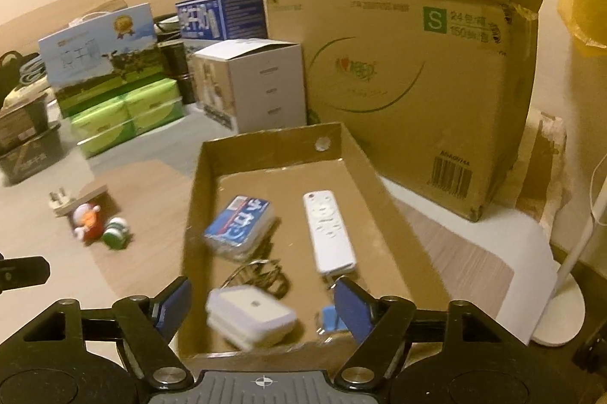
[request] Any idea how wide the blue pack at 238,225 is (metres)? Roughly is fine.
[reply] Around 0.06m
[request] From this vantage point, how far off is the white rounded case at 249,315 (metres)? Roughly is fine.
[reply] Around 0.24m
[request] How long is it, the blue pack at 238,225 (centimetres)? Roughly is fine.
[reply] Around 9cm
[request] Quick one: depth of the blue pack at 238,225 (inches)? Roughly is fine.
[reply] Around 14in
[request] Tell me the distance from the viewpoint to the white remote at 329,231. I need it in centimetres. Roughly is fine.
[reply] Around 35cm
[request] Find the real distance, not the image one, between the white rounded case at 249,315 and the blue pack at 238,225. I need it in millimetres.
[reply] Around 130mm
